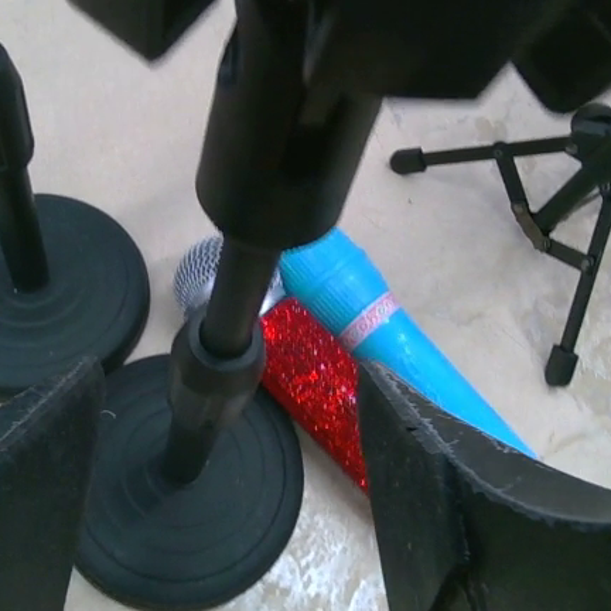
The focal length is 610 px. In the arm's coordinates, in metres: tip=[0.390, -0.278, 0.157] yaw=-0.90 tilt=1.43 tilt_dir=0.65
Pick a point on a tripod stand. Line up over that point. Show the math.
Tripod stand: at (607, 143)
Spot straight below the gripper: (228, 376)
Error right in the picture ≈ 0.189 m
Error up in the picture ≈ 0.158 m
Picture right, in the arm's axes = (cos(yaw), sin(yaw)) = (cos(-0.90), sin(-0.90)) = (0.622, -0.783)
Picture up, in the arm's axes = (-sin(yaw), cos(yaw)) = (0.783, 0.622)
Move = error right × picture right + error up × picture up = 0.189 × (0.622, -0.783) + 0.158 × (0.783, 0.622) = (0.241, -0.050) m
New position = tip + move = (0.390, -0.278) + (0.241, -0.050) = (0.631, -0.328) m
Length of the move = √(0.241² + (-0.050)²) = 0.246 m
Lined up already (within 0.02 m)? 0.246 ≥ 0.02, so no
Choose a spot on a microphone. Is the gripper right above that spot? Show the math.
Microphone: at (337, 284)
Spot straight below the gripper: (228, 376)
Error right in the picture ≈ 0.062 m
Error up in the picture ≈ 0.095 m
Picture right, in the arm's axes = (cos(yaw), sin(yaw)) = (cos(-0.90), sin(-0.90)) = (0.622, -0.783)
Picture up, in the arm's axes = (-sin(yaw), cos(yaw)) = (0.783, 0.622)
Move = error right × picture right + error up × picture up = 0.062 × (0.622, -0.783) + 0.095 × (0.783, 0.622) = (0.113, 0.011) m
New position = tip + move = (0.390, -0.278) + (0.113, 0.011) = (0.503, -0.267) m
Length of the move = √(0.113² + 0.011²) = 0.114 m
Lined up (within 0.02 m)? 0.114 ≥ 0.02, so no
